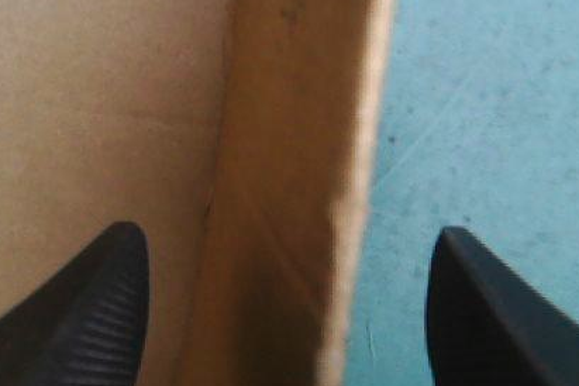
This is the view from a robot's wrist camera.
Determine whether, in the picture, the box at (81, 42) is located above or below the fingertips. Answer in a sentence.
In the picture, the box at (81, 42) is above the fingertips.
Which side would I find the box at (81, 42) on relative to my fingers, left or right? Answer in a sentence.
Aligning the TCP with the box at (81, 42) requires a shift to the left.
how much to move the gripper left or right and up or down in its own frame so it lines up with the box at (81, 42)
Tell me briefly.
Move the gripper 53 mm left and 22 mm up.
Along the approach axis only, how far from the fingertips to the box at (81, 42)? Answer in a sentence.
Counting only the direction the gripper points, the box at (81, 42) is ahead of the jaw tips by 67 mm.
